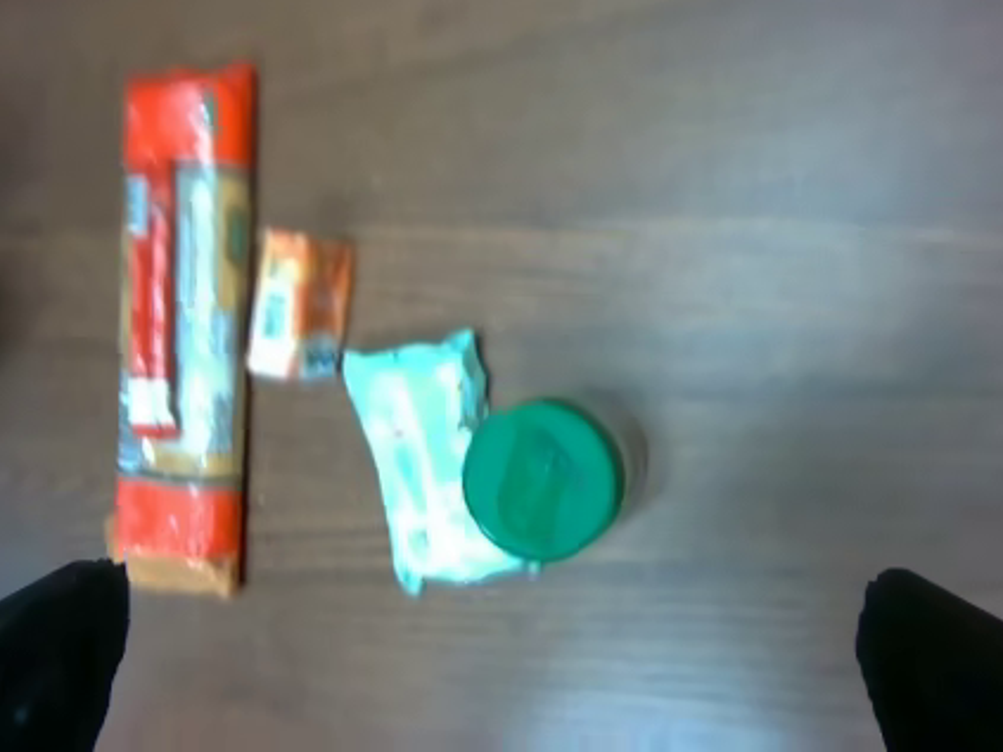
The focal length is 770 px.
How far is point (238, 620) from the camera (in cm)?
45.8
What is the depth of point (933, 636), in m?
0.079
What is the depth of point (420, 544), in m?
0.400
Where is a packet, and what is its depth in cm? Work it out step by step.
Position in the image: (416, 385)
Edges: (408, 348), (463, 581)
Apparent size = √((463 - 408)² + (581 - 348)²) = 239 px
Physical size ≈ 12.4 cm
Distance from the camera = focal length · physical size / apparent size = 770 · 12.4 / 239 = 39.9 cm
